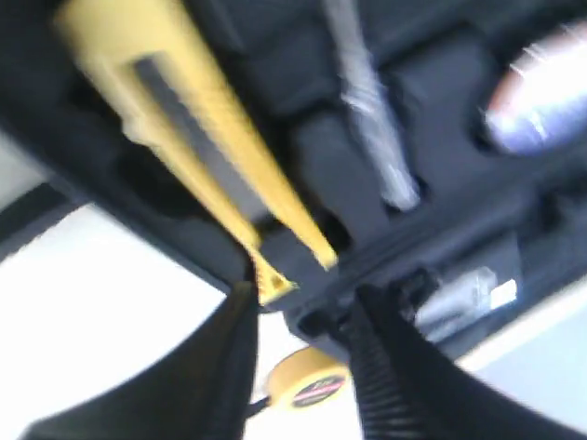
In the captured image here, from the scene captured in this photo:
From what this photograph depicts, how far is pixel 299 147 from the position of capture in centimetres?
15.5

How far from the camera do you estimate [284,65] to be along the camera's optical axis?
132 millimetres

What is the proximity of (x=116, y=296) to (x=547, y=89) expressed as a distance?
0.641ft

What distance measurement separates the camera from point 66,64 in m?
0.107

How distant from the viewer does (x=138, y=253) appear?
0.646 feet

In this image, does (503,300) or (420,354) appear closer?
(420,354)

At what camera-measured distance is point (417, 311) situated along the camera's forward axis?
284 millimetres

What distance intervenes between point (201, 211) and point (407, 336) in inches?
3.52

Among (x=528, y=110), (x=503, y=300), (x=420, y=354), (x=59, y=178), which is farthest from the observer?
(x=503, y=300)

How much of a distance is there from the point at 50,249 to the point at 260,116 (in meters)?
0.098

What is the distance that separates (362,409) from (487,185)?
0.131 metres

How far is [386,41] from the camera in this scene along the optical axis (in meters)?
0.139

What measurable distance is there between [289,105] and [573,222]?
21.1cm

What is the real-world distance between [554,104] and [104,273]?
0.191 meters

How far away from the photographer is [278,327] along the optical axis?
0.295m

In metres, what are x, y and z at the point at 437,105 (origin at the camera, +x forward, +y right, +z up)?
(0.154, 0.049, 0.039)

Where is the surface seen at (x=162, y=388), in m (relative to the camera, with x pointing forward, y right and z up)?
(0.069, -0.019, -0.025)

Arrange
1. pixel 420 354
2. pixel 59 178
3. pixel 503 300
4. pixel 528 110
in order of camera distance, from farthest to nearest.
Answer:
pixel 503 300 > pixel 528 110 > pixel 59 178 > pixel 420 354

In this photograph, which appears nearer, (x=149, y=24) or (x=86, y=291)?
(x=149, y=24)

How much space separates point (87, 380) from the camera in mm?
246

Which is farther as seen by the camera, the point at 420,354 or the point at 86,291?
the point at 86,291

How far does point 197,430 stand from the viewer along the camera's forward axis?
56mm

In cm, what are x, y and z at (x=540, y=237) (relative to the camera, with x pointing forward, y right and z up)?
(27.8, 14.8, -1.0)
